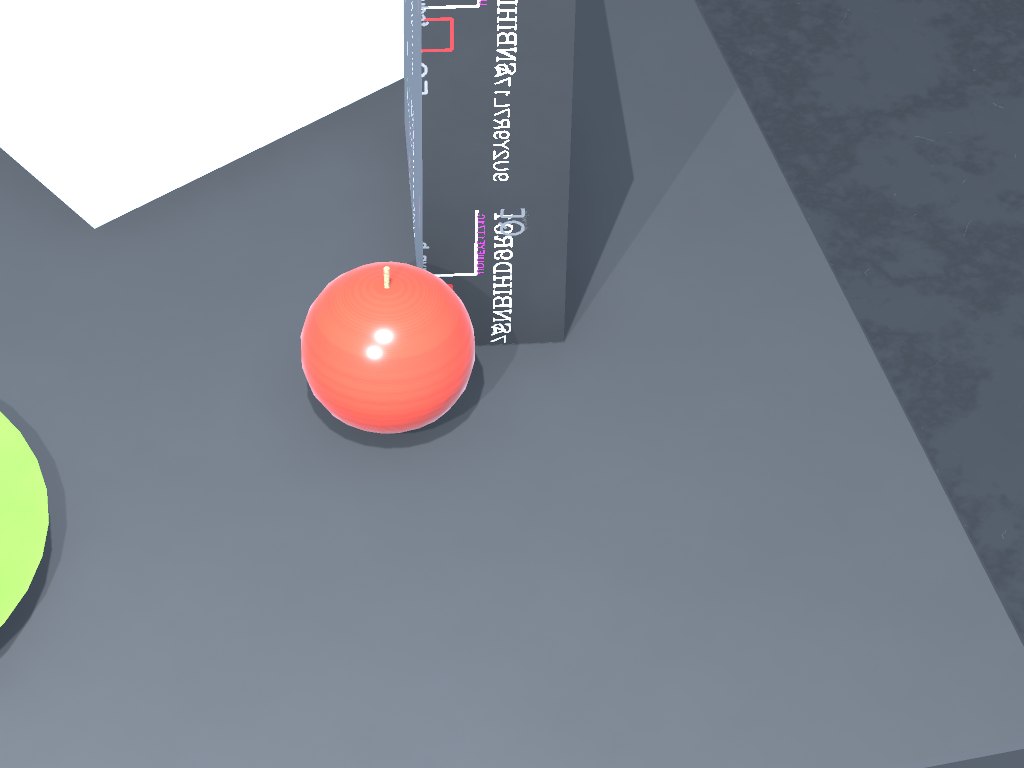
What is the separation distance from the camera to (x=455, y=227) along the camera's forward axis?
133.2 centimetres

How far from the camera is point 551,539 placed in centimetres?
129.1

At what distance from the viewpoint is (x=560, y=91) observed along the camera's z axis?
1.287 m

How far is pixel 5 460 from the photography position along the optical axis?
129.2cm

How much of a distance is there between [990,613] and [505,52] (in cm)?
30.4

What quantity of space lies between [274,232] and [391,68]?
12.7 centimetres

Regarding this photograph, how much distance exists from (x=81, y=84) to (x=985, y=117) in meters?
1.651

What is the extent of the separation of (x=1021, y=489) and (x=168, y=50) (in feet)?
4.215

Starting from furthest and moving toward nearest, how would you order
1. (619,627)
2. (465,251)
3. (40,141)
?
(40,141) > (465,251) > (619,627)

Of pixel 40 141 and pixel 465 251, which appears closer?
pixel 465 251

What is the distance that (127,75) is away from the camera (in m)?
1.397

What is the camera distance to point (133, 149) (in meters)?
1.425

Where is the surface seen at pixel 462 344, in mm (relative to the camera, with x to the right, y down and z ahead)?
(-21, -17, 1307)

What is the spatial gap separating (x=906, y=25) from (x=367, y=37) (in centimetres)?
159.1

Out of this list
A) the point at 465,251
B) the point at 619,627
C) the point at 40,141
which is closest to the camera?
the point at 619,627

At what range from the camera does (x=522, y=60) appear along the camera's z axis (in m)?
1.275

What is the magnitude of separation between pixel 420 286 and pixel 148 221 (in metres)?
0.191

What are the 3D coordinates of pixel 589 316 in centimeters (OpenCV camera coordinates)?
(3.5, -3.1, 139.6)

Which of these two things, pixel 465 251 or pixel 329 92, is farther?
pixel 329 92

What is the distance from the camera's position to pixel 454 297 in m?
1.316

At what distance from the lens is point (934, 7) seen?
302.9 cm

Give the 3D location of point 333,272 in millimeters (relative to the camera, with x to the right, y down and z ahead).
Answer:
(-82, -51, 1416)
